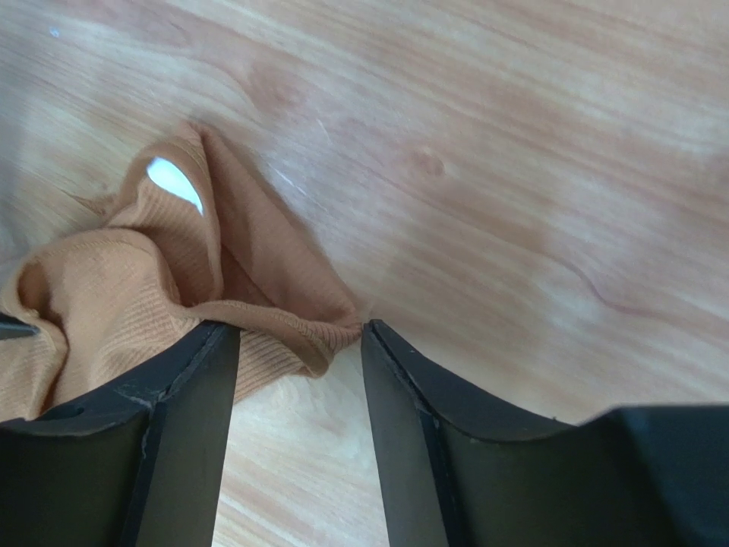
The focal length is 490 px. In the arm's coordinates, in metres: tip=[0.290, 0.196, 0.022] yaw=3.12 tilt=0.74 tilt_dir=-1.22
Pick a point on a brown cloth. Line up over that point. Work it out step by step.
Brown cloth: at (115, 289)
Where the gripper would land: (301, 328)
Offset right in the picture ≈ -0.069 m
Offset up in the picture ≈ 0.007 m
Picture right, in the arm's axes = (cos(yaw), sin(yaw)) = (cos(3.12), sin(3.12)) = (-1.000, 0.022)
Picture up, in the arm's axes = (-sin(yaw), cos(yaw)) = (-0.022, -1.000)
Move = offset right · picture right + offset up · picture up = -0.069 · (-1.000, 0.022) + 0.007 · (-0.022, -1.000) = (0.069, -0.009) m
New position = tip + move = (0.290, 0.196) + (0.069, -0.009) = (0.359, 0.187) m
Distance to move = √(0.069² + (-0.009)²) = 0.070 m
Lined up already (within 0.02 m)? 0.070 ≥ 0.02, so no
